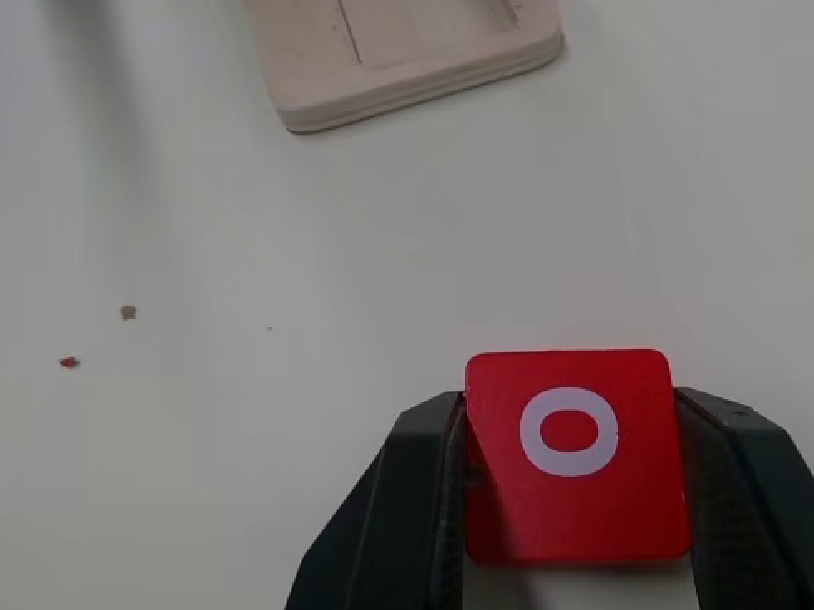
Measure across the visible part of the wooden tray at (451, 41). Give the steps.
True size ~ 7.0 cm
Endpoints: (258, 41), (560, 41)
Size in the image = 560 - 258 = 302 px
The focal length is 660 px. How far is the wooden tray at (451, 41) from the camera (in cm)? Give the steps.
Distance from the camera = focal length * true size / size in the image = 660 * 7.0 / 302 = 15.3 cm
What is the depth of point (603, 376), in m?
0.097
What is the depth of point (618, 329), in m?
0.124
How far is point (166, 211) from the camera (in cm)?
14.1
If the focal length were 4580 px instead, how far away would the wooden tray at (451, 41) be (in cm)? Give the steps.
Distance from the camera = focal length * true size / size in the image = 4580 * 7.0 / 302 = 106.2 cm
